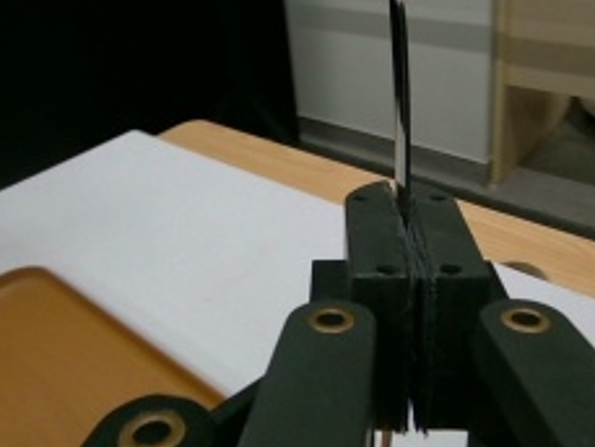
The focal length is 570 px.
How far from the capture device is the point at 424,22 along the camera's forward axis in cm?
149.8

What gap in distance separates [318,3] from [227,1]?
331 millimetres

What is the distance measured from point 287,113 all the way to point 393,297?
5.818ft

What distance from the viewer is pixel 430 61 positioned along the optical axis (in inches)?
61.01

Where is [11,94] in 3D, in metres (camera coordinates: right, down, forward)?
(-0.607, -0.277, 1.241)

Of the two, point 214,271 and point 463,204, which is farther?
point 463,204

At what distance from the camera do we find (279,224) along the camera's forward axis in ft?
1.800

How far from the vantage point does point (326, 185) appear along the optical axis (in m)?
0.626

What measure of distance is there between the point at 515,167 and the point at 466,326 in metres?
1.736

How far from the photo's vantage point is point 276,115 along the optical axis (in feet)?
5.875

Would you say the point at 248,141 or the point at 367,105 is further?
the point at 367,105

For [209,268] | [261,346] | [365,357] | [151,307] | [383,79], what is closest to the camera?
[365,357]

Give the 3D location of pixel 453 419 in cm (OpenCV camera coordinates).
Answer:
(2.3, 2.9, 8.2)

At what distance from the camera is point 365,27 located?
5.428ft

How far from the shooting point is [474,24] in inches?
55.01

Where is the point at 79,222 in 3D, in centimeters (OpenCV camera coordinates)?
(-22.5, -0.2, 60.7)

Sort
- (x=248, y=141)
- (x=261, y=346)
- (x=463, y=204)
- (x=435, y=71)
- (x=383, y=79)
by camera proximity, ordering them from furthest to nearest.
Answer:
(x=383, y=79), (x=435, y=71), (x=248, y=141), (x=463, y=204), (x=261, y=346)

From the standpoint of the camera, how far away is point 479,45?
1.417 metres

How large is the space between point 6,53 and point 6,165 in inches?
9.40

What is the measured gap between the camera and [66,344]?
45.0cm

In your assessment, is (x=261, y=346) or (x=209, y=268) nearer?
(x=261, y=346)

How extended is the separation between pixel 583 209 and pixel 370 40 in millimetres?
784

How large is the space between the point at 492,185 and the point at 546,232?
3.844 feet
